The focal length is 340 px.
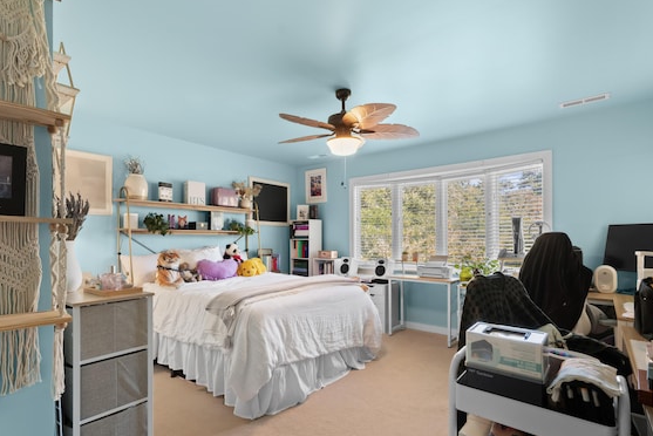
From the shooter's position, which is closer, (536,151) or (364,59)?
(364,59)

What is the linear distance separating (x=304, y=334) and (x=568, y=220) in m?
2.91

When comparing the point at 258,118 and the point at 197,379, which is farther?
the point at 258,118

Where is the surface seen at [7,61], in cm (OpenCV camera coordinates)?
(-103, -50, 108)

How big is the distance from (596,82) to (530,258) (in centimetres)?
162

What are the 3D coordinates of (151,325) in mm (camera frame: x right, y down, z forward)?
(-851, 523, 1617)

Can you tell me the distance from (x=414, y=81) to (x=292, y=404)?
264cm

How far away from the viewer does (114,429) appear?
1487mm

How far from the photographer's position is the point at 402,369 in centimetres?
319

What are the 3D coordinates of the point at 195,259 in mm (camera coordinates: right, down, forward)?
(-1543, 491, 3933)

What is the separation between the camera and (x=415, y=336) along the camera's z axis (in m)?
4.24

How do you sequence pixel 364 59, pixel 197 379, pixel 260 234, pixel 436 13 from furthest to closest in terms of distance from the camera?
pixel 260 234
pixel 197 379
pixel 364 59
pixel 436 13

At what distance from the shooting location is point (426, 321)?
4503 mm

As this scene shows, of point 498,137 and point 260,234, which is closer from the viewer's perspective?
point 498,137

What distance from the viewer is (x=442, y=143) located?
4.44 meters

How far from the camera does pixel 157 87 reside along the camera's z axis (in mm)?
2764

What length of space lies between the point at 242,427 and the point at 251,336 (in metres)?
0.57

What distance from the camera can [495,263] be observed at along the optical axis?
3.78 metres

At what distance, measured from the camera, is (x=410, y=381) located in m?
2.93

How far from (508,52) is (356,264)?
330 centimetres

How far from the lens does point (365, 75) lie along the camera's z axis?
8.45 ft

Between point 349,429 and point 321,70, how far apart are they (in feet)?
8.06

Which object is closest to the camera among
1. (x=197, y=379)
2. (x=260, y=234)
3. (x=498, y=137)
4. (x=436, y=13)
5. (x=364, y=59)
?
(x=436, y=13)
